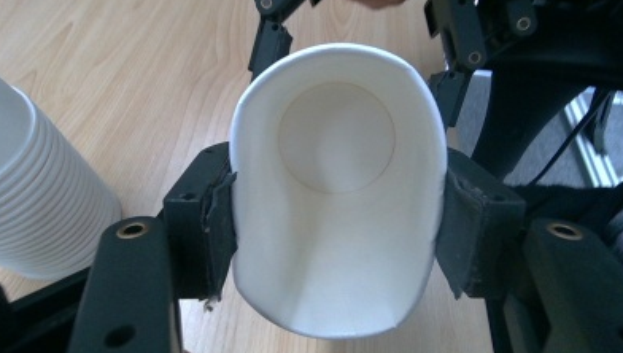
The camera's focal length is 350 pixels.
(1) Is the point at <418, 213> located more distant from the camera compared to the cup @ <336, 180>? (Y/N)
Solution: N.
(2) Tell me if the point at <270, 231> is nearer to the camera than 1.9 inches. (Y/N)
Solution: N.
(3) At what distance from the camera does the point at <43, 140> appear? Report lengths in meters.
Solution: Around 0.162 meters.
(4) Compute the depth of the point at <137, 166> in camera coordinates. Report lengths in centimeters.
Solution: Around 26.1 centimeters.
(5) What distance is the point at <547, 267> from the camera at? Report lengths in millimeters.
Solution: Around 66 millimeters.
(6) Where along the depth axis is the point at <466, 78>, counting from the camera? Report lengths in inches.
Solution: Around 6.1 inches.
